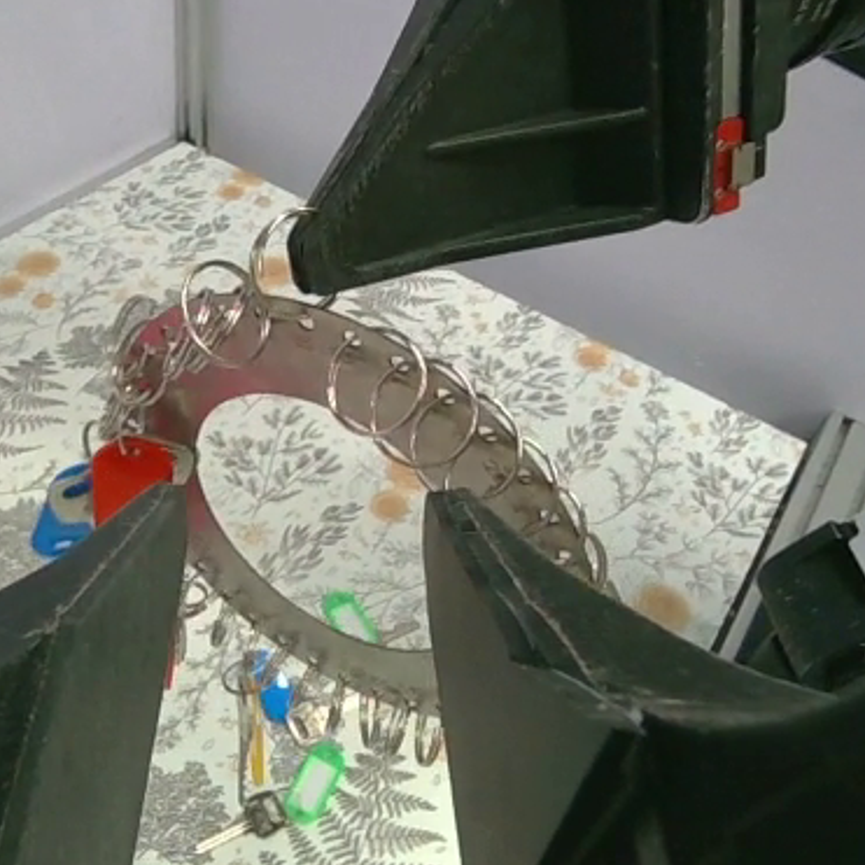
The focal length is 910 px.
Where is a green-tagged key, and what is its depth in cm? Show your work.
Position in the image: (308, 796)
Opposite edges: (296, 821), (335, 744)
Size in the image = sqrt((335 - 296)**2 + (821 - 744)**2) = 86 px
Real size ~ 4.8 cm
Distance from the camera = focal length * real size / size in the image = 910 * 4.8 / 86 = 50.8 cm
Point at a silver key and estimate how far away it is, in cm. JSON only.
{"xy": [262, 819], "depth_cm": 50.5}
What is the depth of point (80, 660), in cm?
8.5
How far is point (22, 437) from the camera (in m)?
0.691
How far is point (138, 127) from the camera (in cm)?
99.6
